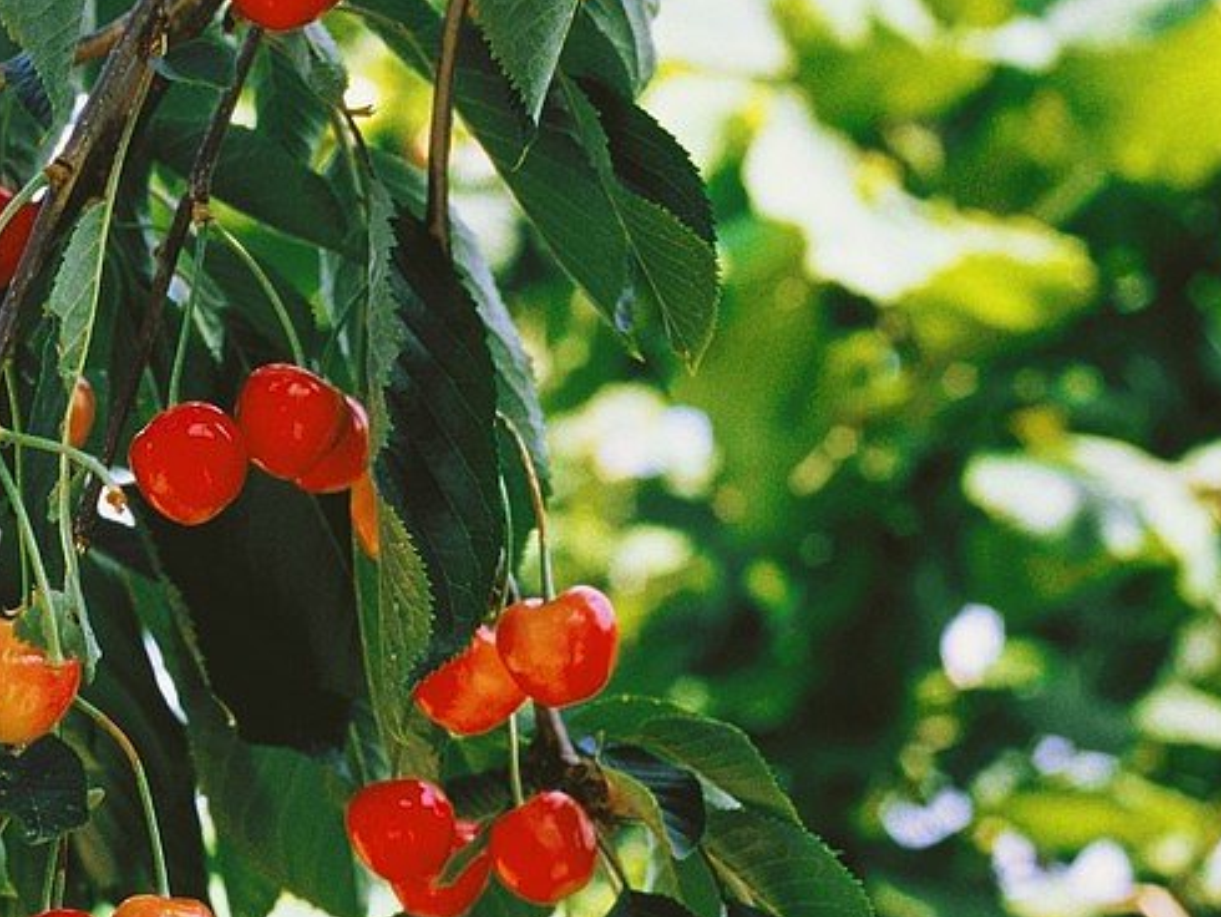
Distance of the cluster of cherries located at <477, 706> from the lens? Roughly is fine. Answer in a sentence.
Along the camera's viewing axis, the cluster of cherries located at <477, 706> is 0.54 meters out.
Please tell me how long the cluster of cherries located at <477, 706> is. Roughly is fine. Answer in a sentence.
A ruler laid along the cluster of cherries located at <477, 706> would read about 0.06 meters.
